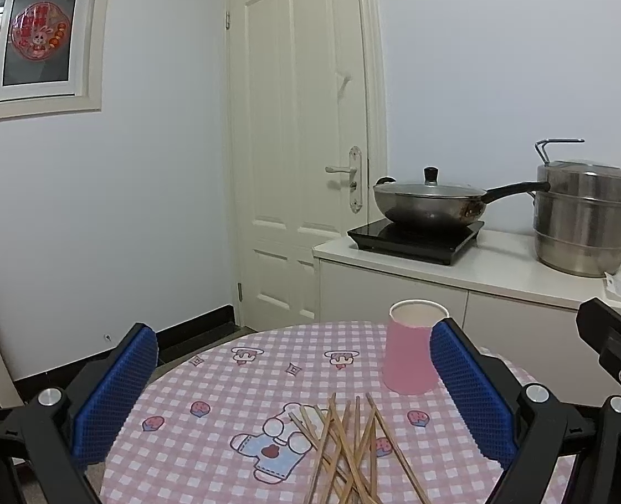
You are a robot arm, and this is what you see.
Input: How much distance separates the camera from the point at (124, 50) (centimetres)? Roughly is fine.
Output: 123 centimetres
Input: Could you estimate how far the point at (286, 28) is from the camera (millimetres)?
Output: 1291 millimetres
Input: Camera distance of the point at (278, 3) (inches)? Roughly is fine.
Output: 50 inches
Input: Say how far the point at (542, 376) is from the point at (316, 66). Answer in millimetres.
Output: 1306 millimetres
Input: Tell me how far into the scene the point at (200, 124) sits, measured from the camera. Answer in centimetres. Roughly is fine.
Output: 163 centimetres
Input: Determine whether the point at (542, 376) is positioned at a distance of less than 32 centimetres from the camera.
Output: no
